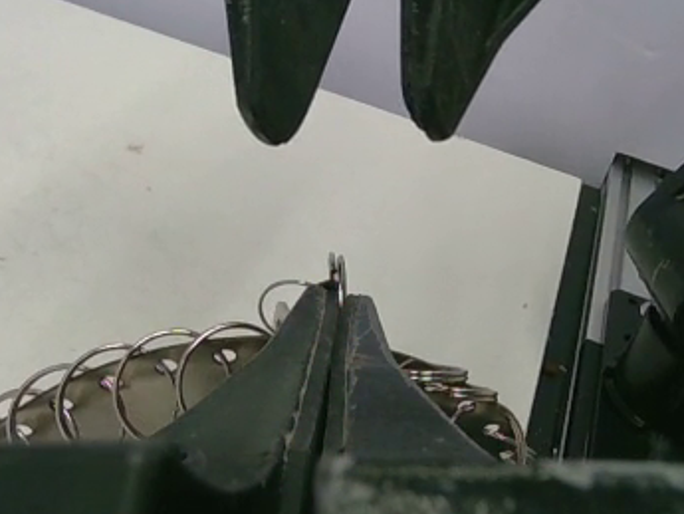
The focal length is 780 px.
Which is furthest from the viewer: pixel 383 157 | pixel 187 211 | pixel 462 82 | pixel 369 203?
pixel 383 157

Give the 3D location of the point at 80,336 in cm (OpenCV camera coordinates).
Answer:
(-13.9, 4.2, 42.2)

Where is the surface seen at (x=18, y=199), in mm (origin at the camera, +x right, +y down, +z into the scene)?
(-205, -37, 500)

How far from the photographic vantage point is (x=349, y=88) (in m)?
0.744

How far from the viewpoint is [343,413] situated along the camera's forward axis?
0.288ft

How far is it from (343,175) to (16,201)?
0.751 ft

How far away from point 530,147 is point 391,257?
0.840ft

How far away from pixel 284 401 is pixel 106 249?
1.348ft

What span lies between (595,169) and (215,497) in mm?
706

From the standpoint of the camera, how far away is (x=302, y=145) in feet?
2.011

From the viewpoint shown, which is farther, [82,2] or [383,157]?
[82,2]

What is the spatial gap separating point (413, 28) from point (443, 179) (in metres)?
0.495

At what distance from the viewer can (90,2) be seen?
79.5 cm

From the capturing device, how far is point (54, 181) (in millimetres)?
521

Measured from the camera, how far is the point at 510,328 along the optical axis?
0.490m

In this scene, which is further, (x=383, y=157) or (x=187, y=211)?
(x=383, y=157)

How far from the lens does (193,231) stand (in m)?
0.506

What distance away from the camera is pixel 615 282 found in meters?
0.544

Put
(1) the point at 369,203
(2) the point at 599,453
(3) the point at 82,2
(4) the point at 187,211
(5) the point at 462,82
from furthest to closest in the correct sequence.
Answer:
(3) the point at 82,2 > (1) the point at 369,203 > (4) the point at 187,211 > (2) the point at 599,453 > (5) the point at 462,82

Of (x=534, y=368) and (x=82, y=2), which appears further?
(x=82, y=2)

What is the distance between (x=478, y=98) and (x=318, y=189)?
0.219 m

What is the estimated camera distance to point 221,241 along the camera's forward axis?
19.84 inches

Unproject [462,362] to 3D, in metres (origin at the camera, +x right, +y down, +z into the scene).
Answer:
(0.071, 0.061, 0.459)
